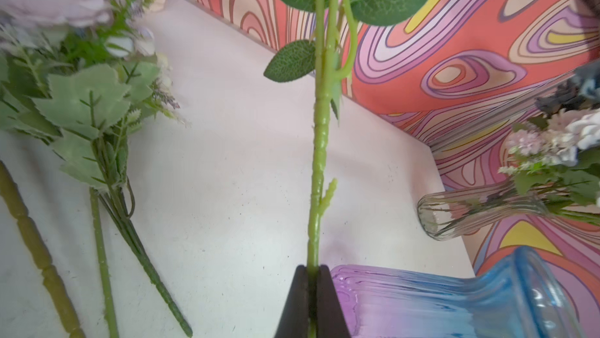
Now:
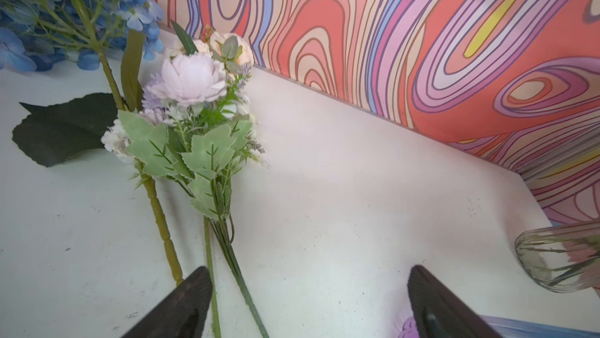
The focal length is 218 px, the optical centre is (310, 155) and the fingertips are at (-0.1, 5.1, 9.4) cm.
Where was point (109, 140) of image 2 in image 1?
out of view
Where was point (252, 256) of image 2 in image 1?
[162, 228]
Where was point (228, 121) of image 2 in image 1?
[122, 62]
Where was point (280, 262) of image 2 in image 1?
[198, 234]
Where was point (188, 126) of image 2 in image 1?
[45, 59]
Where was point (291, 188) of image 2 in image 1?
[216, 151]
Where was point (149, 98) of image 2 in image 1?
out of view
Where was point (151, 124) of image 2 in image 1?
out of view
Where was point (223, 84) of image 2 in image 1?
[101, 3]
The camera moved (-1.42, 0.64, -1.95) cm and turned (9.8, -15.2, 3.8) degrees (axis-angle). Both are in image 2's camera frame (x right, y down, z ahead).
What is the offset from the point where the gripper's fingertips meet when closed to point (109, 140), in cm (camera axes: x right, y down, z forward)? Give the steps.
Match in image 1: out of view, so can't triangulate
Estimated depth ≈ 19.5 cm
Right of the camera = (x − centre x) × depth / focal length = (109 − 310) × 19.5 / 218 = -18.0 cm
Down from the camera = (y − centre y) × depth / focal length = (140 − 155) × 19.5 / 218 = -1.3 cm
Offset = (right, down, depth) − fingertips = (-18.0, -1.3, 19.5) − (-0.1, 5.1, 9.4) = (-17.9, -6.4, 10.1) cm
Would closing now pinch that exact spot? no
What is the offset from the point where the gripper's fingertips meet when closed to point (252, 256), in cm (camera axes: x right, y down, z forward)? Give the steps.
Match in image 1: (162, 228)
Lens distortion: small
Corrected for the turn = (162, 228) rotated by (-9.8, 15.2, -3.8) degrees = (234, 267)
Disparity in x = 234 − 252 = -18 px
Pixels from centre = 234 − 310 = -76 px
Depth = (focal length × move right − pixels from centre × move ahead) / disparity = (218 × (-1.42) − (-76) × (-1.95)) / (-18) = (-309.56 − 148.2) / (-18) = -457.76 / (-18) = 25.4 cm
Right of the camera ≈ -6.7 cm
Down from the camera ≈ 11.0 cm
Offset = (right, down, depth) − fingertips = (-6.7, 11.0, 25.4) − (-0.1, 5.1, 9.4) = (-6.6, 5.9, 16.0) cm
Would closing now pinch that exact spot? no
